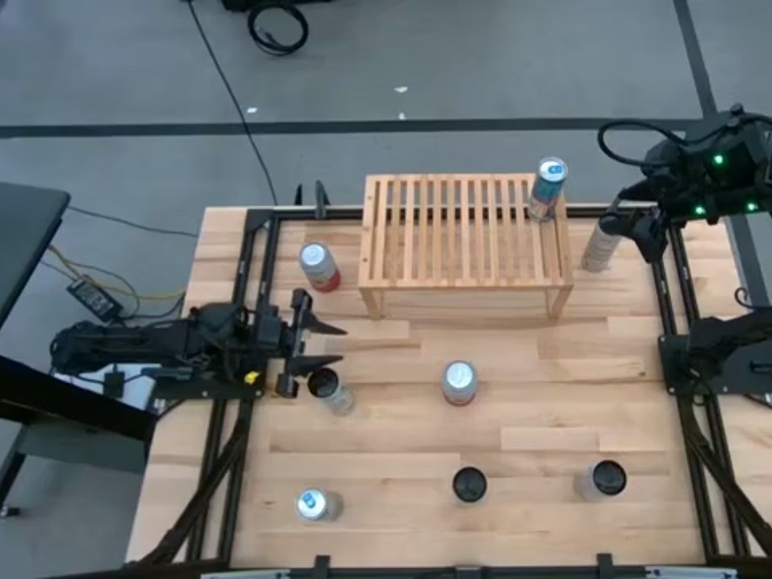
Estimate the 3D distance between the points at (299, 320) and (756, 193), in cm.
69.3
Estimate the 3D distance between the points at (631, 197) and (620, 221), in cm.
7.8
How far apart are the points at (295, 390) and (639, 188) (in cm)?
63.3
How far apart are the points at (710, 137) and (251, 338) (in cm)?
72.2
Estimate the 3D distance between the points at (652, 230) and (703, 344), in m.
0.38
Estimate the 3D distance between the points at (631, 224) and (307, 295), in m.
0.55
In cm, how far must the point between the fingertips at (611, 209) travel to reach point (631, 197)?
3.6
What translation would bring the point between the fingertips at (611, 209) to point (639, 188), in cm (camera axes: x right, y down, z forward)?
3.6, -2.8, -1.1
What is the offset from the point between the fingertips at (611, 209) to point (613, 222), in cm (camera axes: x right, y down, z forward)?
-1.0, 2.4, -4.2
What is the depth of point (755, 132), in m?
0.53
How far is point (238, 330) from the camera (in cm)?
81.7
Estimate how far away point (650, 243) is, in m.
0.62
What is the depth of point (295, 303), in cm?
86.2
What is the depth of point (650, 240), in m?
0.62
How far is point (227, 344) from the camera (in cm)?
81.7
